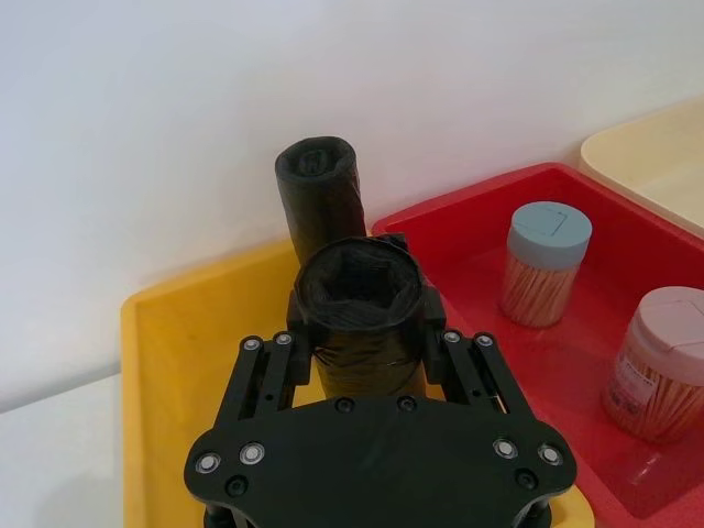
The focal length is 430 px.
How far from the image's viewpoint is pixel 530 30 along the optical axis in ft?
1.08

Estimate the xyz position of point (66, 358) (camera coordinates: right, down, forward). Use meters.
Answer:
(-0.230, 0.075, 0.346)

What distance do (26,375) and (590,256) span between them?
1.567ft

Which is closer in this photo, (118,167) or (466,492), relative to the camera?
(466,492)

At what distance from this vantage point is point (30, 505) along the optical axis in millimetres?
276

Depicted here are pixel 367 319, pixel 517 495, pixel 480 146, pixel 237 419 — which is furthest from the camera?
pixel 480 146

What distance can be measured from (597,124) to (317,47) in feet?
0.97

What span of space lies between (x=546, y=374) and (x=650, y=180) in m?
0.30

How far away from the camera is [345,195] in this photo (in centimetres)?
22.7

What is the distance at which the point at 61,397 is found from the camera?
0.34 metres

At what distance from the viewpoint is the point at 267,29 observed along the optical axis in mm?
260

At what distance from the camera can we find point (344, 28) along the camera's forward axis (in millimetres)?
275

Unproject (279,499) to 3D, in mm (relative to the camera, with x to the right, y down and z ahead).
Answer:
(-16, 52, 95)

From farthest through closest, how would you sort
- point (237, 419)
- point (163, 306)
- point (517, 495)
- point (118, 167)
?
point (163, 306)
point (118, 167)
point (237, 419)
point (517, 495)

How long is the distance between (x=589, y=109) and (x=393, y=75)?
214mm

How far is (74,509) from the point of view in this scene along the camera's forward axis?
27.3 cm

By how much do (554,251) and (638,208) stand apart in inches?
3.89

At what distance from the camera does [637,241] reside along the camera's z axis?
326 millimetres

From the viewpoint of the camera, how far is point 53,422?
322 millimetres

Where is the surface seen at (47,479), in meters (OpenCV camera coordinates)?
(-0.205, 0.144, 0.289)

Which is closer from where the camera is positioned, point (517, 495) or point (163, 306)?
point (517, 495)

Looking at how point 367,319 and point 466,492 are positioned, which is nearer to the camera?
point 466,492

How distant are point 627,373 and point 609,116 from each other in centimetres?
28.2
